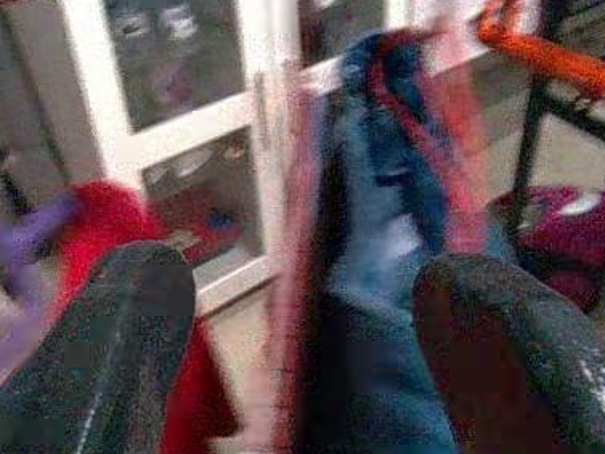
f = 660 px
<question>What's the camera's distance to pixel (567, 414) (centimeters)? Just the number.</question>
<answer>6.5</answer>
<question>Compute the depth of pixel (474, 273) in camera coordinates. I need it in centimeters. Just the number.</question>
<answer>9.1</answer>
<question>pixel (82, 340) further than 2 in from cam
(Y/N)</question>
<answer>Y.</answer>
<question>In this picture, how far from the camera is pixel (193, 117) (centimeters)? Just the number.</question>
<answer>104.7</answer>
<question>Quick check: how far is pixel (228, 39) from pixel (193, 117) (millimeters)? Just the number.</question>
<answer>137</answer>
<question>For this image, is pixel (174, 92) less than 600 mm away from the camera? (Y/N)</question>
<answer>N.</answer>
